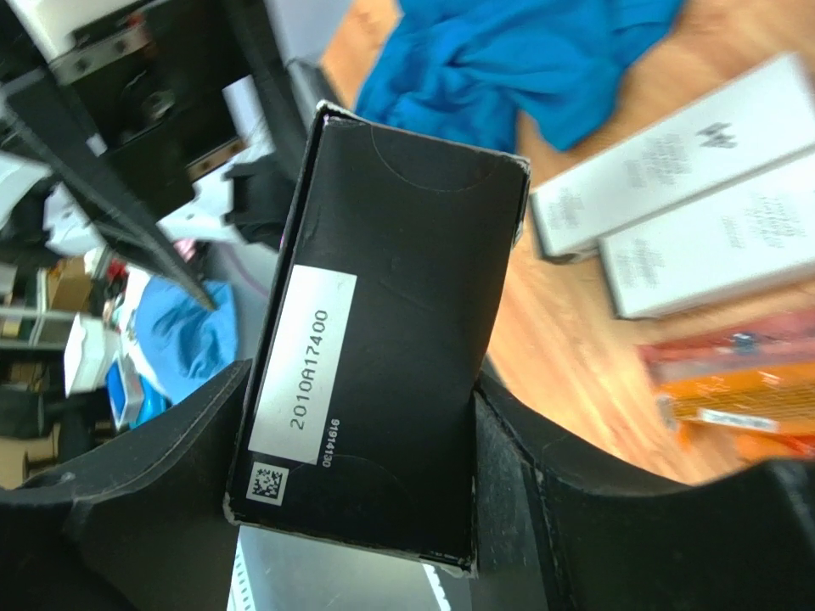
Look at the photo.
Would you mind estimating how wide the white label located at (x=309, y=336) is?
1.4 cm
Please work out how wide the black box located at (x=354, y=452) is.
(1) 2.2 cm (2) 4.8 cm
2
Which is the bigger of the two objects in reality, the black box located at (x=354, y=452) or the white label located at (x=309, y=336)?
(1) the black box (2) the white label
1
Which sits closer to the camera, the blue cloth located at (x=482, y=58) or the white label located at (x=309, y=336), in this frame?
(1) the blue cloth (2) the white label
2
